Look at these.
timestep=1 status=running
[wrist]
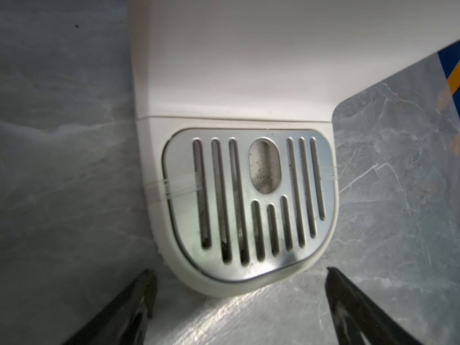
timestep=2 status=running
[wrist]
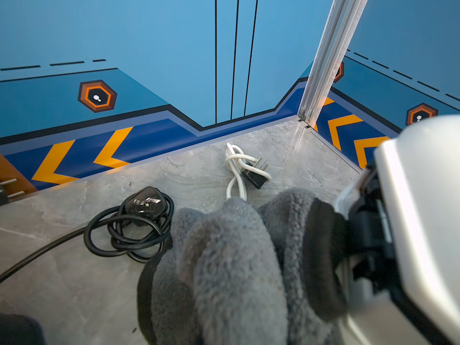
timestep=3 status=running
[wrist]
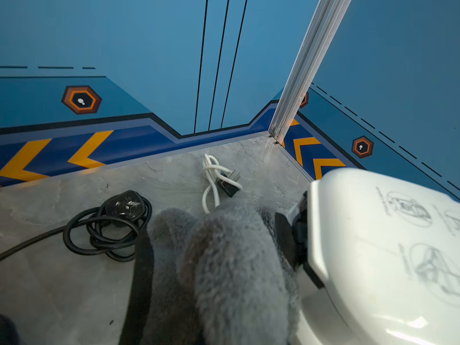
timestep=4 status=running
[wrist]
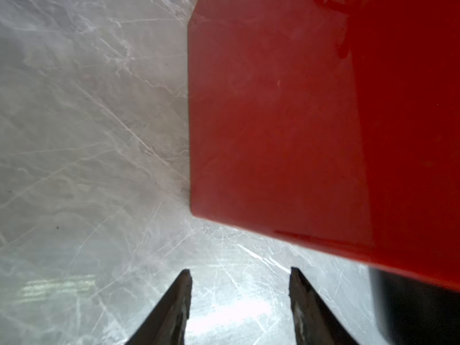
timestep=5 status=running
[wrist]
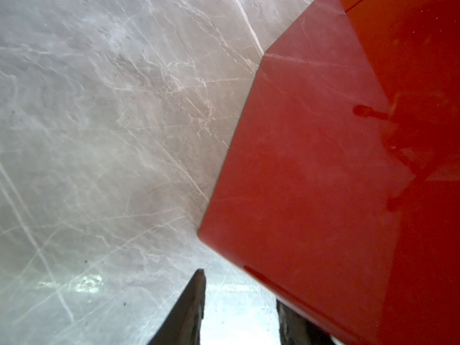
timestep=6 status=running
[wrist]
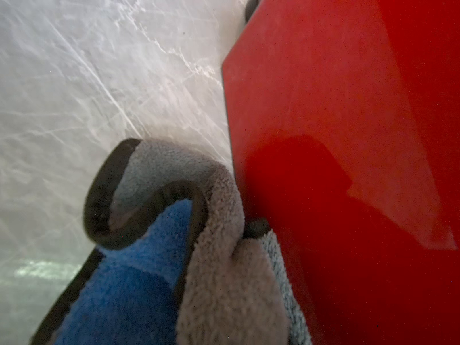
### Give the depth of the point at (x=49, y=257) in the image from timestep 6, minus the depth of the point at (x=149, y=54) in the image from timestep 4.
-0.083 metres

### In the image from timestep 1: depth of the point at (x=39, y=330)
0.085 metres

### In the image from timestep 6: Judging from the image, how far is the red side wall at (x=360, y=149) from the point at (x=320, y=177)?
0.017 metres

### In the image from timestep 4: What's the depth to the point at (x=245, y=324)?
0.188 metres

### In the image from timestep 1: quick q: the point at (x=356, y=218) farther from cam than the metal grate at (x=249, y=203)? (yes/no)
Yes

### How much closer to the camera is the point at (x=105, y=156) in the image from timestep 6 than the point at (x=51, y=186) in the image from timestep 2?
0.236 metres

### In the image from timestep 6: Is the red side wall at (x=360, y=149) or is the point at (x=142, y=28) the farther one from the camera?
The point at (x=142, y=28)

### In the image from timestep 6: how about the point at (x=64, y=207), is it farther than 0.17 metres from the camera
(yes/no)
No

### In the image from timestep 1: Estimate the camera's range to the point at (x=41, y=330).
0.086 metres

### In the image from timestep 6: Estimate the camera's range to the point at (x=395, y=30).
0.052 metres

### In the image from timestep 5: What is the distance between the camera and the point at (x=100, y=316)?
0.122 metres

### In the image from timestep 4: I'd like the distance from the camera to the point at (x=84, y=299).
0.144 metres

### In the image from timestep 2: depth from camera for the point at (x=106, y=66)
0.274 metres

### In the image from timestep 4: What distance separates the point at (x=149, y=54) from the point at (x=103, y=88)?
0.048 metres

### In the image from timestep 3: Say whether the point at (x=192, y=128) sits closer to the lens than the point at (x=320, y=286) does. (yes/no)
No

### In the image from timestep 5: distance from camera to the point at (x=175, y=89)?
0.154 metres

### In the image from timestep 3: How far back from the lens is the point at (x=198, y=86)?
0.388 metres

